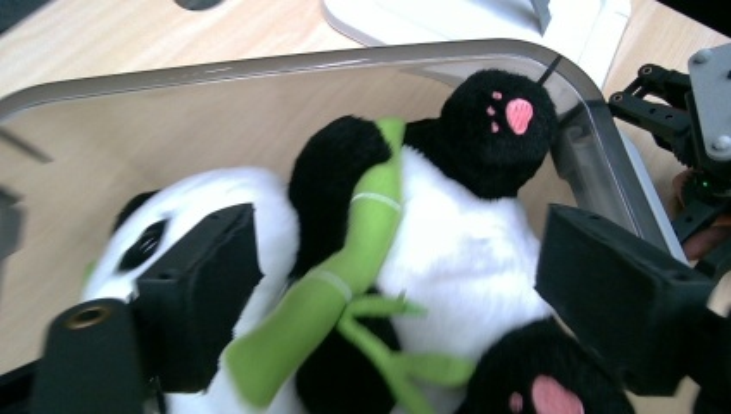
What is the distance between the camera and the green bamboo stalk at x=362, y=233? Close to 136 mm.
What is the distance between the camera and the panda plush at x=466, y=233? Close to 144 mm.
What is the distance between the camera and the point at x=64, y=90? Close to 136 mm.
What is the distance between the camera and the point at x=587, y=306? Close to 79 mm.
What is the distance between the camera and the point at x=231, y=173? Close to 169 mm.
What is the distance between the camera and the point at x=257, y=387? Close to 107 mm.
